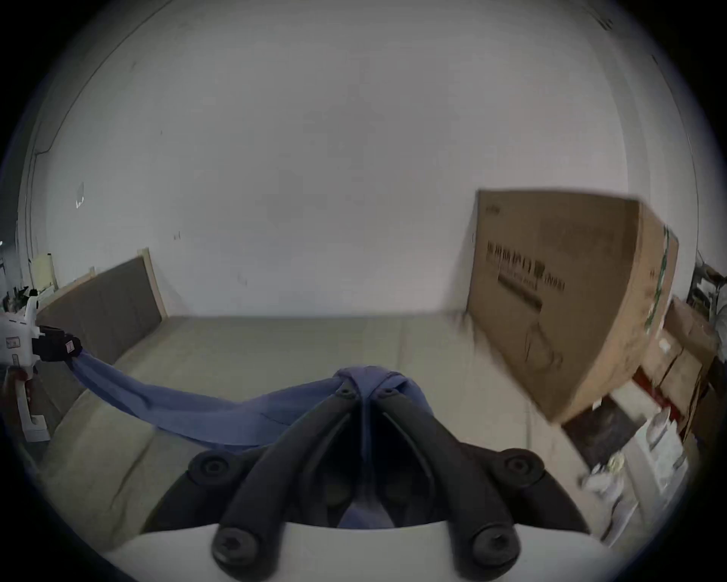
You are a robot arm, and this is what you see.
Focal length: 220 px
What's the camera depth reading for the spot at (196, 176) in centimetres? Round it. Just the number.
62
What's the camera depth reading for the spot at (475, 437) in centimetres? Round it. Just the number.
32
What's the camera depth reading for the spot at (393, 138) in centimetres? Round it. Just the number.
61
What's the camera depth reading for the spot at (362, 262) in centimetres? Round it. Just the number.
78
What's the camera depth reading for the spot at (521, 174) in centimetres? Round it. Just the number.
63
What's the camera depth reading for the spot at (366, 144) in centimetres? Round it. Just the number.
62
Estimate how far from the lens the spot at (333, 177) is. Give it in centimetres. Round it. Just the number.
66
